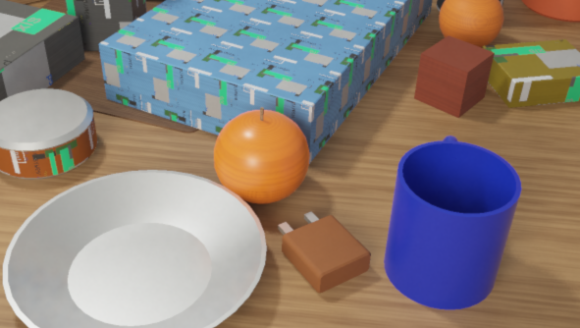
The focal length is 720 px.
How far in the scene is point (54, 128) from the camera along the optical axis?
21.97 inches

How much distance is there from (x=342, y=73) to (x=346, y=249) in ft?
0.56

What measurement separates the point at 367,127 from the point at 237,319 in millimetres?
241

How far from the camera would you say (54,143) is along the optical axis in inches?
21.52

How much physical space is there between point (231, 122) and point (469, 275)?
200 millimetres

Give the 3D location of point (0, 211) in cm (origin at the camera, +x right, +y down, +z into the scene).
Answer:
(-21.3, 3.5, 53.3)

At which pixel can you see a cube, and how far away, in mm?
[453, 76], 632 mm

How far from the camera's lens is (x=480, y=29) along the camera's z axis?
2.350 feet

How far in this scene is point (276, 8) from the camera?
0.68m

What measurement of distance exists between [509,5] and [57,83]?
51.4 centimetres

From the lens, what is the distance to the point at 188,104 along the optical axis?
609 millimetres

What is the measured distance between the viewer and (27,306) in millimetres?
436

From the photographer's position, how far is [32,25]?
2.179ft

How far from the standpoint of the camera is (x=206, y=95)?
1.950 ft

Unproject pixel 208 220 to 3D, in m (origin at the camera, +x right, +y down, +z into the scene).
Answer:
(-0.058, 0.040, 0.516)

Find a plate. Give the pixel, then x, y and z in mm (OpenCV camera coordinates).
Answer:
[133,261], at (-106, 66, 491)

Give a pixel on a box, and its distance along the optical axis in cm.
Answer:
(542, 74), 66.1 cm
